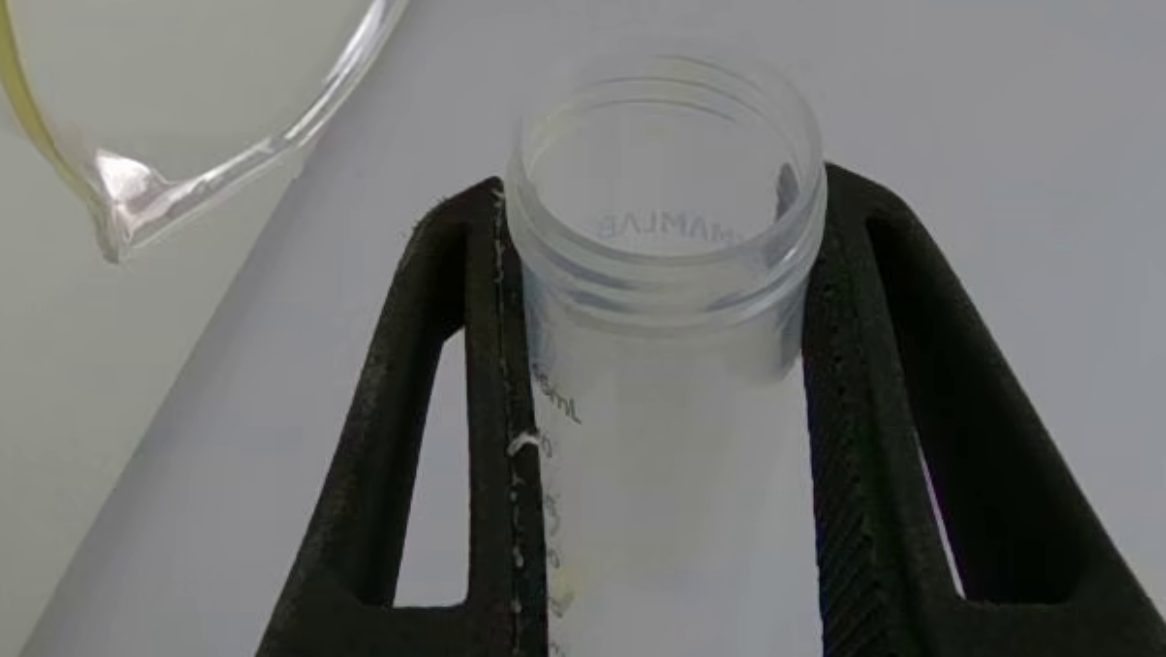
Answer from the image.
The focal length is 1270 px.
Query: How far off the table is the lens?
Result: 6.6 inches
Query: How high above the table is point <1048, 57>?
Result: 7.8 inches
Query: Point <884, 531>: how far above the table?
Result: 7.1 inches
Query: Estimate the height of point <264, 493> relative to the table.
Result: 1.5 inches
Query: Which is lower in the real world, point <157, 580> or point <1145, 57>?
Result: Point <157, 580>
